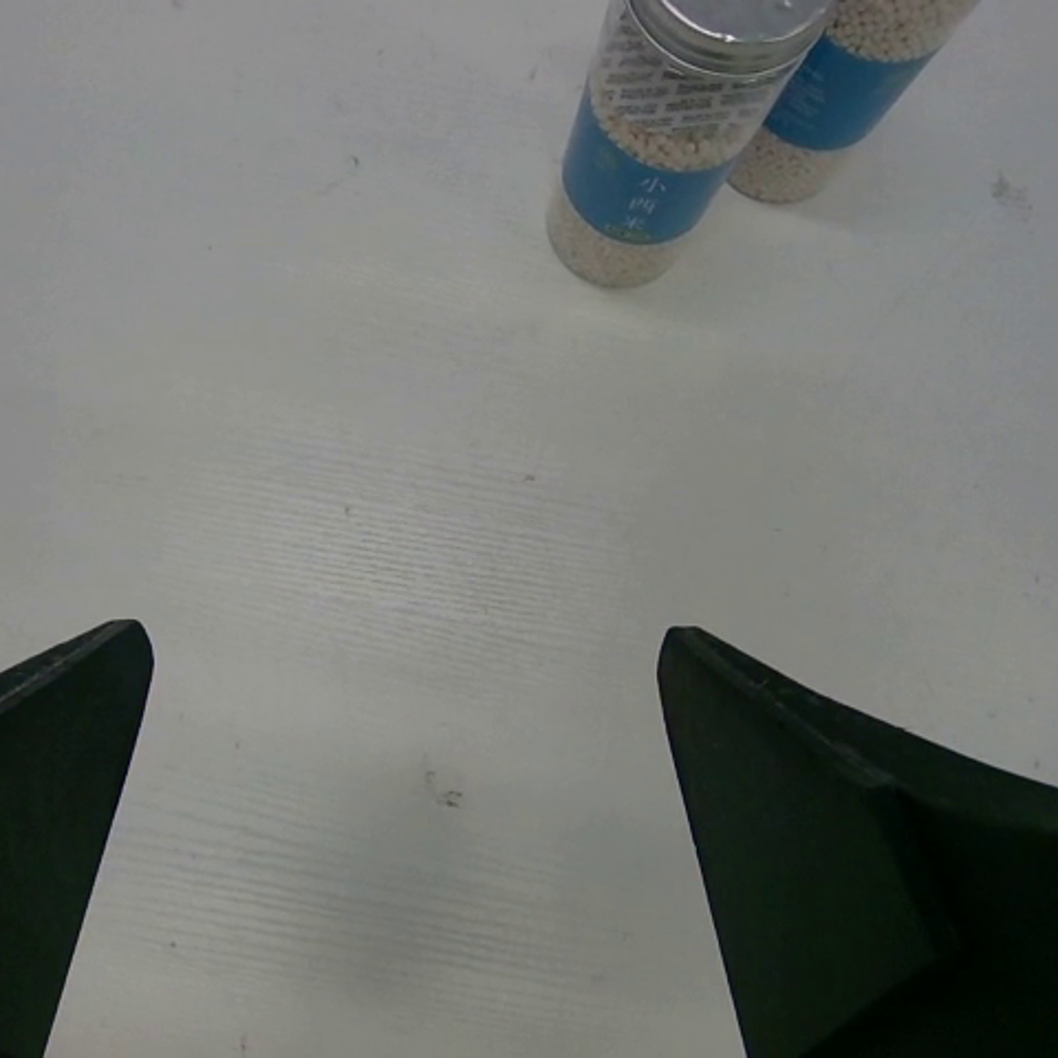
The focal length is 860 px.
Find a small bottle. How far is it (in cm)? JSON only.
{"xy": [688, 76], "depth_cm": 23.1}
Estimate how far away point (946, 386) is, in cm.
35.6
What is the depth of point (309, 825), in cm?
32.3
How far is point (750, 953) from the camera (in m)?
0.11
